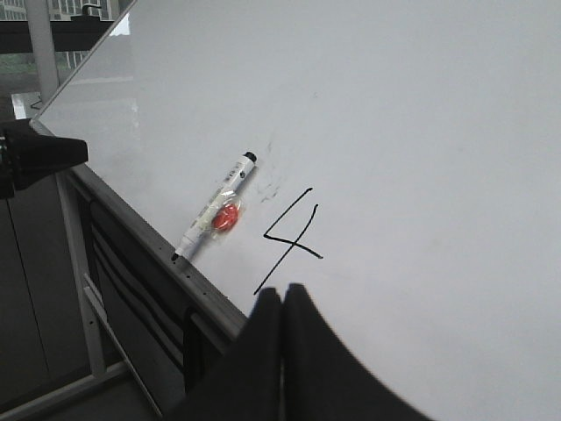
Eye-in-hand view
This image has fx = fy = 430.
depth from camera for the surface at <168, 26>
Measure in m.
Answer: 0.728 m
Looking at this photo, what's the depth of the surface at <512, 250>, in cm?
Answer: 27.3 cm
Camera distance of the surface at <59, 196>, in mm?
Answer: 1040 mm
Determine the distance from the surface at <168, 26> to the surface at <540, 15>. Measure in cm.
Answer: 57.2 cm
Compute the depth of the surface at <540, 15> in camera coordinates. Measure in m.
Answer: 0.346 m
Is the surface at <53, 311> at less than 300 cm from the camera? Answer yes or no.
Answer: Yes
